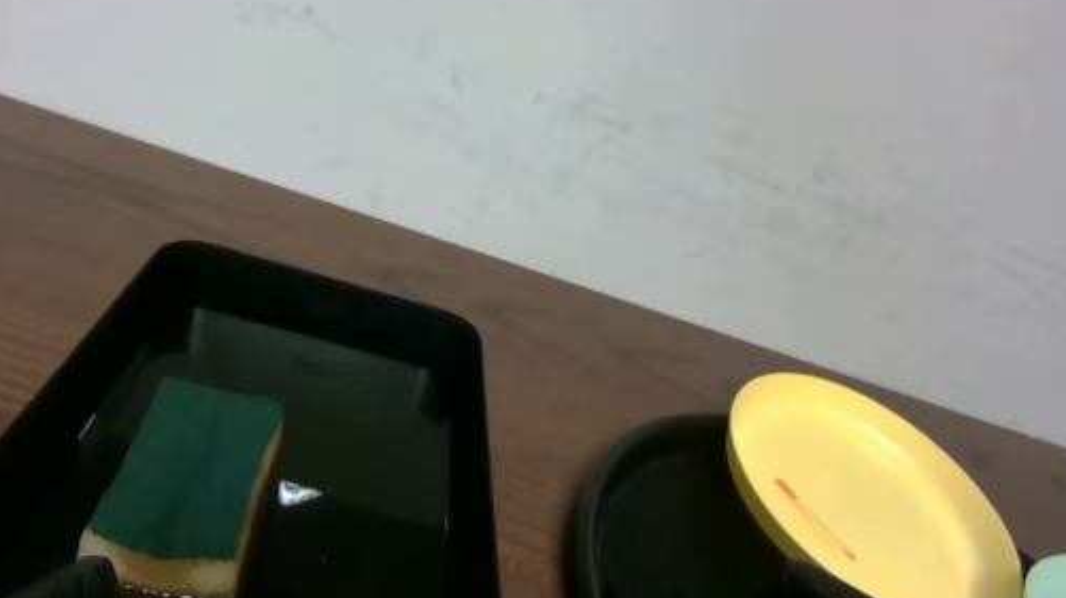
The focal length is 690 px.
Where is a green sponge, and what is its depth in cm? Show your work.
Location: (171, 524)
Edge pixels: (120, 468), (255, 509)
Span in the image = √((255 - 120)² + (509 - 468)²) = 141 px
Real span ≈ 5.4 cm
Depth = focal length · real span / span in the image = 690 · 5.4 / 141 = 26.4 cm
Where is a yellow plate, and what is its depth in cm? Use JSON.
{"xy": [867, 503], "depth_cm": 43.8}
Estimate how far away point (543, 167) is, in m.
0.577
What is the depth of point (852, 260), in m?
0.603
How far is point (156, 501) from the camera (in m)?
0.260
